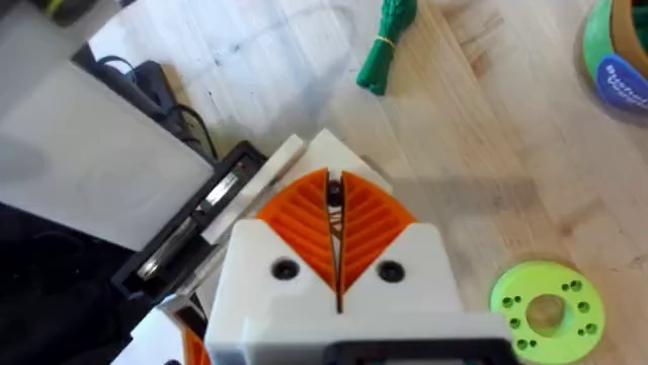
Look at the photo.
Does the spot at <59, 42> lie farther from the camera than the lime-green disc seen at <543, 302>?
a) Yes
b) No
b
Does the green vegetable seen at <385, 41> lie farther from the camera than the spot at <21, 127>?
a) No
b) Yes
b
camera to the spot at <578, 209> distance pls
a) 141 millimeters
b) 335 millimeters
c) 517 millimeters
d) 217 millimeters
b
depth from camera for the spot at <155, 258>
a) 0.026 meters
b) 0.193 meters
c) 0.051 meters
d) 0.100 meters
b
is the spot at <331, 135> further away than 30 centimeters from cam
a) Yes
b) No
b
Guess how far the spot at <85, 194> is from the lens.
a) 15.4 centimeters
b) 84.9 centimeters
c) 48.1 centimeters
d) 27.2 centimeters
a
